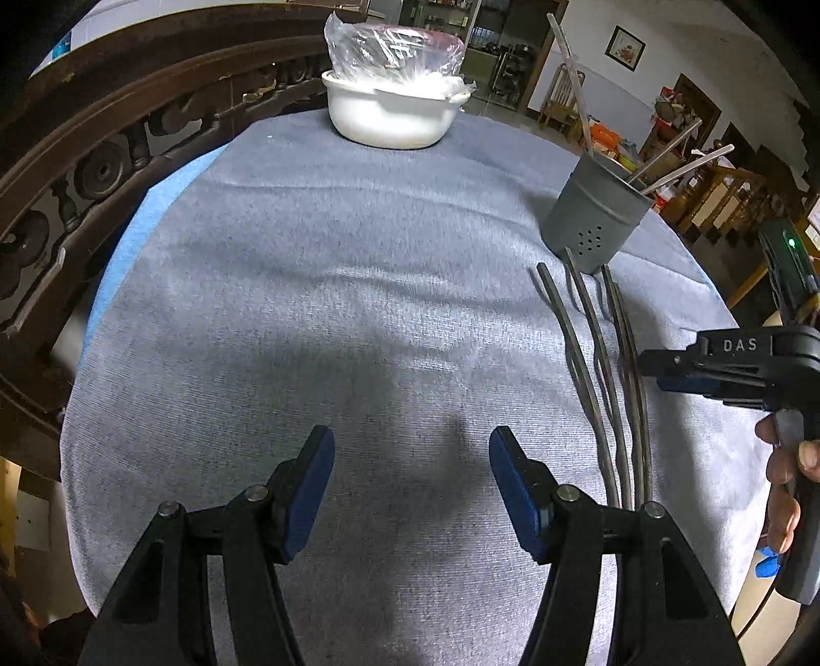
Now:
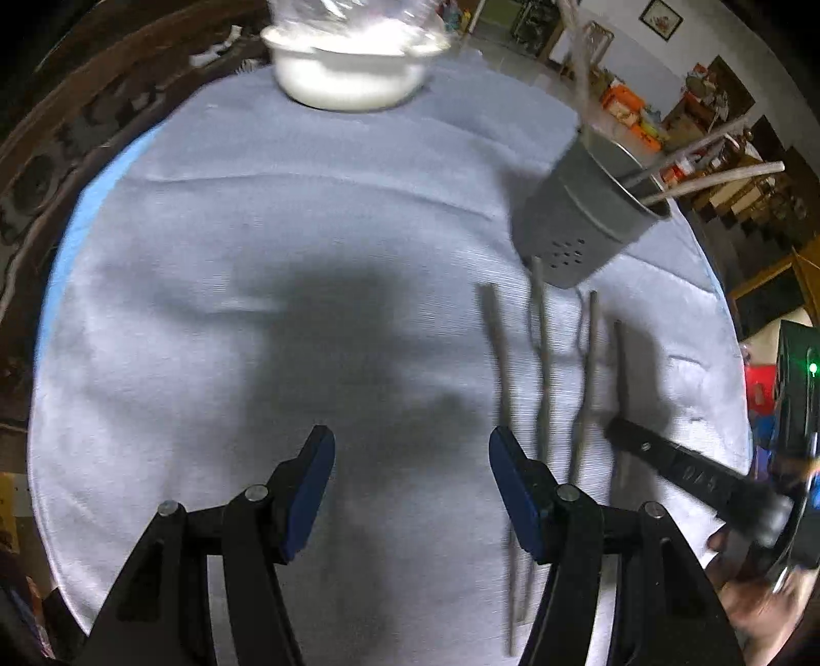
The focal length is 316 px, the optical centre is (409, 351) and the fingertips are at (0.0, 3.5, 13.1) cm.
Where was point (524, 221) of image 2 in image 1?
[552, 223]
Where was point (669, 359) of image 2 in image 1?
[680, 330]
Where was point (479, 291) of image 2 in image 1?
[532, 270]
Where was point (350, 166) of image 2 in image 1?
[408, 185]
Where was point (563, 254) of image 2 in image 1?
[587, 241]
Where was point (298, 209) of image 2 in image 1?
[376, 213]
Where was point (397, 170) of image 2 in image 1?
[447, 192]
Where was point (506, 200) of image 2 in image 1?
[533, 215]
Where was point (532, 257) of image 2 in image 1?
[564, 248]
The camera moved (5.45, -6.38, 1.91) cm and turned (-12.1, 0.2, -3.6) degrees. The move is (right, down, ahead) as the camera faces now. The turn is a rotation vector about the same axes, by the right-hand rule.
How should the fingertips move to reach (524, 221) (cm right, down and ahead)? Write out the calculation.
Match in image 1: (552, 223)
Lens distortion: too large to triangulate
Depth by eye ~ 19.8 cm
Right of the camera ~ 8.1 cm
Down from the camera ~ -9.2 cm
From the fingertips = (right, down, depth) - fingertips = (8.1, -9.2, 19.8) - (0.0, 3.5, 13.1) = (8.1, -12.7, 6.7) cm
If I closed now, would that point be between the fingertips? no
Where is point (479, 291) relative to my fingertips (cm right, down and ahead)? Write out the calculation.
Match in image 1: (532, 270)
Lens distortion: small
Corrected for the turn = (532, 270) rotated by (12.1, -0.2, 3.6) degrees = (548, 203)
Shift in y = 203 - 291 = -88 px
Pixels from centre = 203 - 351 = -148 px
Depth = (focal length * move down - pixels from centre * move ahead) / shift = (316 * (-6.38) - (-148) * 1.91) / (-88) = (-2016.08 - (-282.68)) / (-88) = -1733.4 / (-88) = 19.7 cm
Right of the camera ~ 4.6 cm
Down from the camera ~ -3.9 cm
From the fingertips = (right, down, depth) - fingertips = (4.6, -3.9, 19.7) - (0.0, 3.5, 13.1) = (4.6, -7.4, 6.6) cm
If I closed now, would that point be between the fingertips? no
